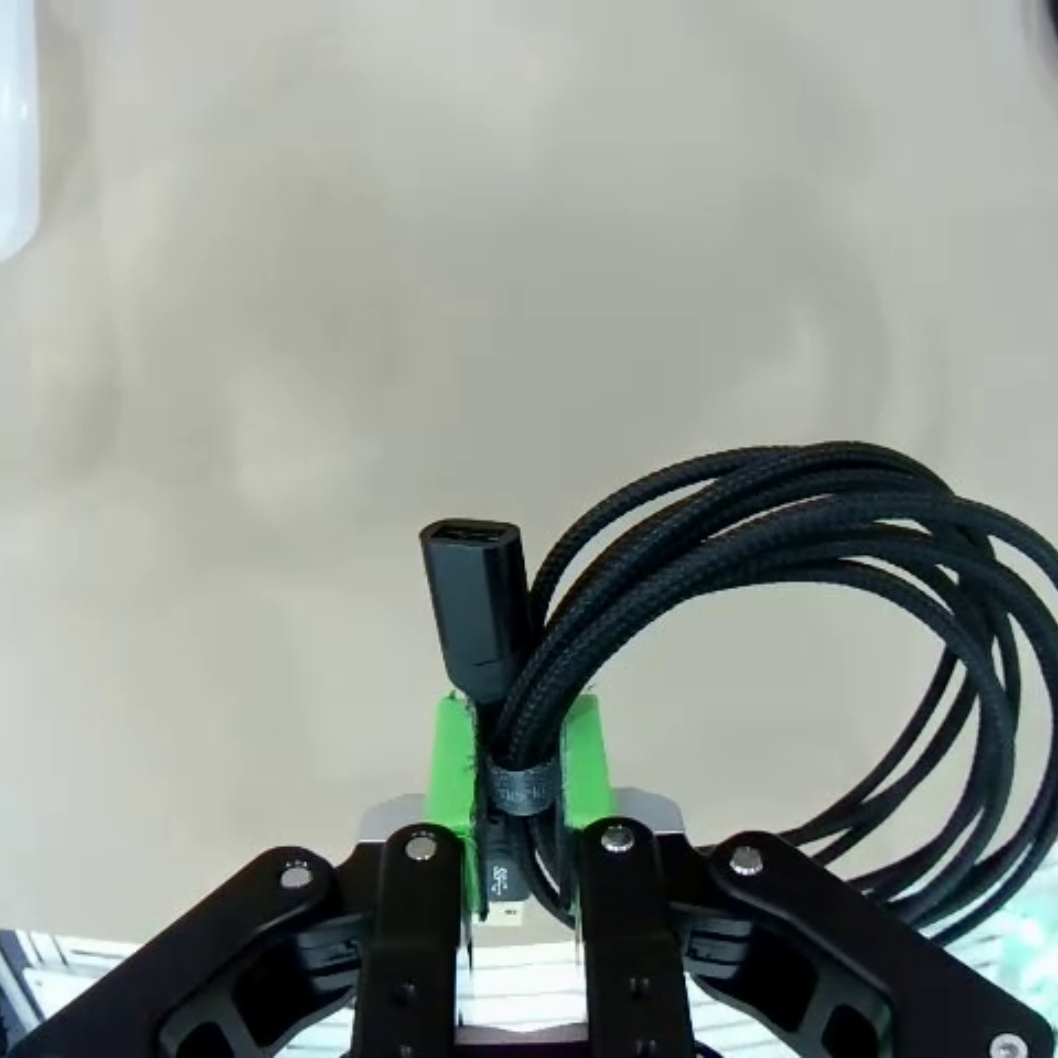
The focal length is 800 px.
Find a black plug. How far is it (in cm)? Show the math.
Pixel: (477, 594)
Endpoints: (468, 521), (494, 704)
Span in pixels = sqrt((494 - 468)**2 + (704 - 521)**2) = 185 px
Real span ~ 3.2 cm
Depth = focal length * real span / span in pixels = 800 * 3.2 / 185 = 13.8 cm
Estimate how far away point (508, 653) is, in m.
0.133
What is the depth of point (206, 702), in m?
0.329
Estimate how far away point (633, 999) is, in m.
0.078
